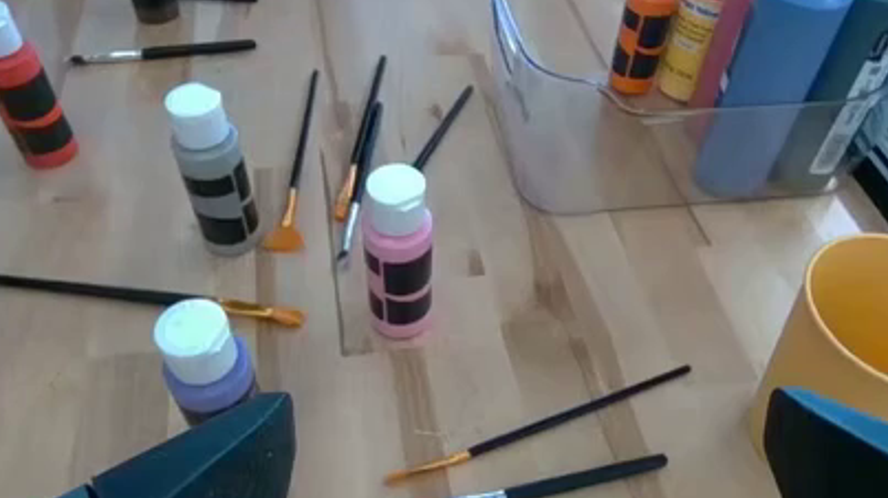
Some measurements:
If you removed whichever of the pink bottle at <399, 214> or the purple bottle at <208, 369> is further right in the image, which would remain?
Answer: the purple bottle
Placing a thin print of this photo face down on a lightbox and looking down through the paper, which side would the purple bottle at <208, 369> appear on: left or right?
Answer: right
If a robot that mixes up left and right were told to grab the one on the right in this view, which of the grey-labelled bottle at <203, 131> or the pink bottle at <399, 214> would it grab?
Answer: the grey-labelled bottle
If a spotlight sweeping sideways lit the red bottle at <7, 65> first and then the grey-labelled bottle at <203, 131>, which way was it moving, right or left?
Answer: right
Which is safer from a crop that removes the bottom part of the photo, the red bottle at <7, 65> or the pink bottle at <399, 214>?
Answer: the red bottle
